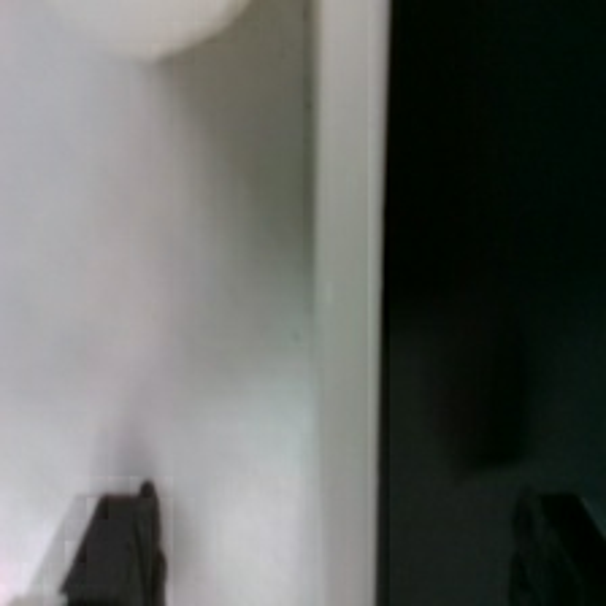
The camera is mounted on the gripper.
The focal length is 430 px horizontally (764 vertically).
The estimated depth of the spot at (247,123) from the camera is 7.9 centimeters.
The spot at (136,269) has a depth from the camera of 8.3 centimeters.
The spot at (22,55) and the spot at (534,171) are 9.5 centimeters apart.
The distance of the spot at (247,123) from the spot at (501,128) is about 4.9 centimeters.
